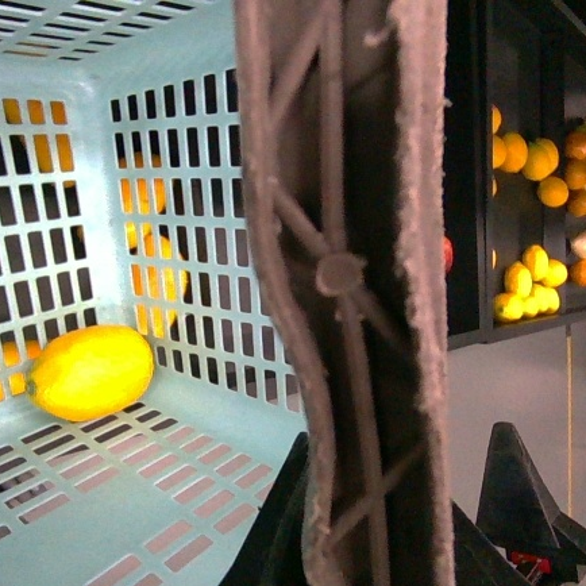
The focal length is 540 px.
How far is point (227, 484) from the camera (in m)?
0.28
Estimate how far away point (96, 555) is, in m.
0.24
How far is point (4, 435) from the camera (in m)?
0.31
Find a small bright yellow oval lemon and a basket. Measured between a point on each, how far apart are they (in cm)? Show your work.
Small bright yellow oval lemon: pixel (92, 371), depth ≈ 31.4 cm
Basket: pixel (70, 124), depth ≈ 31.5 cm
Gap across the image ≈ 14.6 cm
Depth gap = 31.5 - 31.4 = 0.1 cm
Total distance = √(gap across the image² + depth gap²) = √(14.6² + 0.1²) = 14.6 cm
